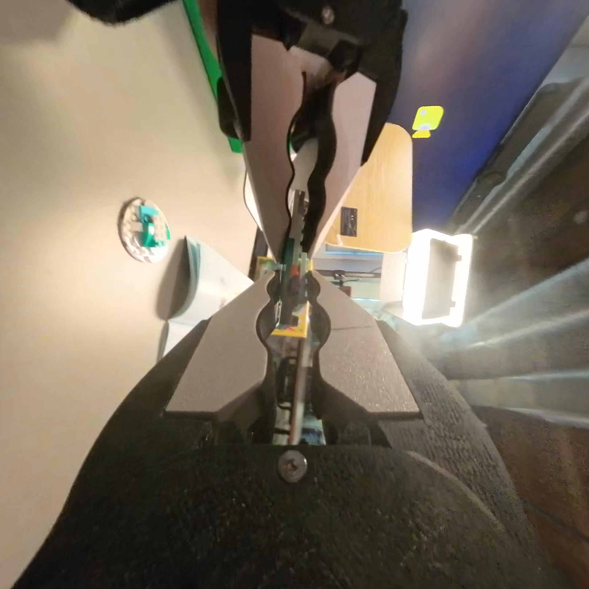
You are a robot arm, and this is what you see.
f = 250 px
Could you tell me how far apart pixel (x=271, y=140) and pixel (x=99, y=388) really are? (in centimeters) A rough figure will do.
Around 24 cm.
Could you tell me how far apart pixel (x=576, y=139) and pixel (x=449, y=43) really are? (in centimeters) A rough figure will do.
Around 195 cm.
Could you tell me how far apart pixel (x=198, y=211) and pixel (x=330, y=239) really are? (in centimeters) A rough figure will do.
Around 29 cm.
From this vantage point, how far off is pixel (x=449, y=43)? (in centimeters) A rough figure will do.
Around 108 cm.
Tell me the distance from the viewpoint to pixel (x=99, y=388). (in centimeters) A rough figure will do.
Around 22 cm.
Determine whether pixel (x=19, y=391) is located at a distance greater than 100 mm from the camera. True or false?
True.
